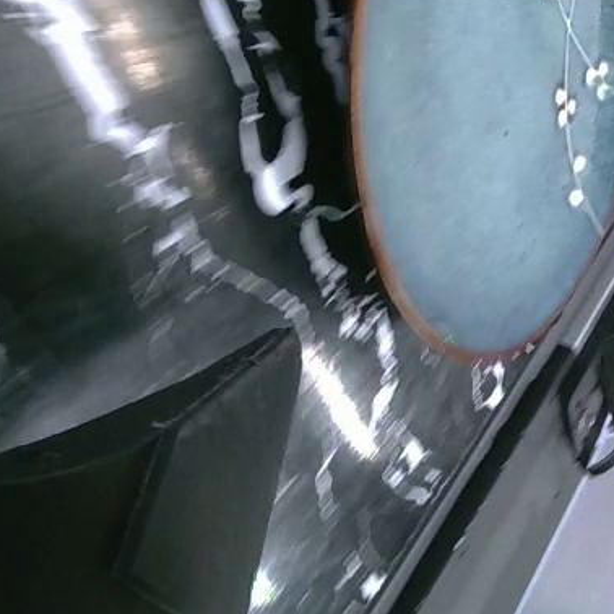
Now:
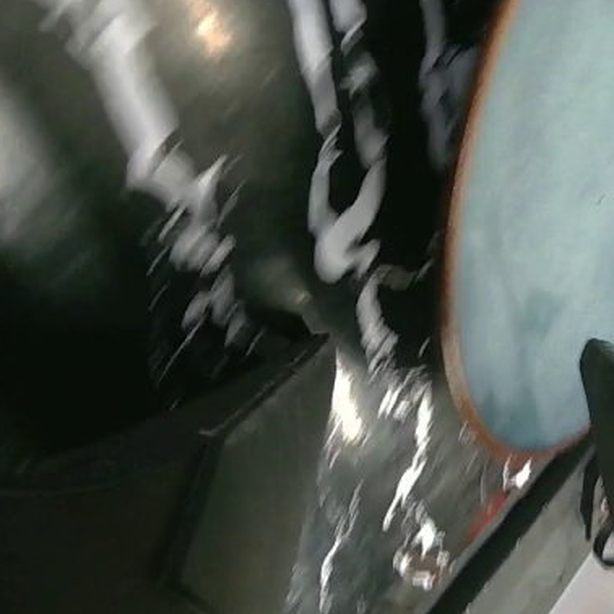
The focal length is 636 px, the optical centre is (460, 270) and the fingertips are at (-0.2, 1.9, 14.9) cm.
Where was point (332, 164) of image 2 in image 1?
[256, 119]
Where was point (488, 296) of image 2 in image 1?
[415, 225]
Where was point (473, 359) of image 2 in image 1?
[415, 283]
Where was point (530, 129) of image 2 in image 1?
[420, 75]
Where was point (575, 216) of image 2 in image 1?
[485, 149]
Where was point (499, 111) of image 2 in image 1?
[384, 60]
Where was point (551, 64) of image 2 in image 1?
[427, 17]
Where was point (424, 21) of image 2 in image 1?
out of view
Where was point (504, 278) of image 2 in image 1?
[427, 208]
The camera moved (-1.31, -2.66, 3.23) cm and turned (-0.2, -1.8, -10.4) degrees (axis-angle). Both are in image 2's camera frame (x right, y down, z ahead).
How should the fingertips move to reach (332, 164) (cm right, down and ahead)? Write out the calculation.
In image 1: (256, 119)
Lens distortion: small
Without the rotation = (256, 119) rotated by (0.2, 1.8, 10.4) degrees = (308, 86)
Shift in y = 86 - 164 = -78 px
Pixels from centre = 86 - 270 = -184 px
Depth = (focal length × move down - pixels from centre × move ahead) / shift = (636 × (-2.66) - (-184) × 3.23) / (-78) = (-1691.76 - (-594.32)) / (-78) = -1097.44 / (-78) = 14.1 cm
Right of the camera = (x - centre x) × depth / focal length = (332 - 460) × 14.1 / 636 = -2.8 cm
Down from the camera = (y - centre y) × depth / focal length = (164 - 270) × 14.1 / 636 = -2.3 cm
From the fingertips = (right, down, depth) - fingertips = (-2.8, -2.3, 14.1) - (-0.2, 1.9, 14.9) = (-2.6, -4.2, -0.8) cm
Would the fingertips close on that exact spot? no
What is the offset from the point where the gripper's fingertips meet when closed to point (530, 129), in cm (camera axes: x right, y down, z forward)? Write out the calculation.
In image 1: (420, 75)
Lens distortion: small
Without the rotation = (420, 75) rotated by (0.2, 1.8, 10.4) degrees = (476, 70)
Shift in y = 70 - 129 = -59 px
Pixels from centre = 70 - 270 = -200 px
Depth = (focal length × move down - pixels from centre × move ahead) / shift = (636 × (-2.66) - (-200) × 3.23) / (-59) = (-1691.76 - (-646)) / (-59) = -1045.76 / (-59) = 17.7 cm
Right of the camera = (x - centre x) × depth / focal length = (530 - 460) × 17.7 / 636 = 1.9 cm
Down from the camera = (y - centre y) × depth / focal length = (129 - 270) × 17.7 / 636 = -3.9 cm
From the fingertips = (right, down, depth) - fingertips = (1.9, -3.9, 17.7) - (-0.2, 1.9, 14.9) = (2.1, -5.8, 2.8) cm
Would the fingertips close on that exact spot? no
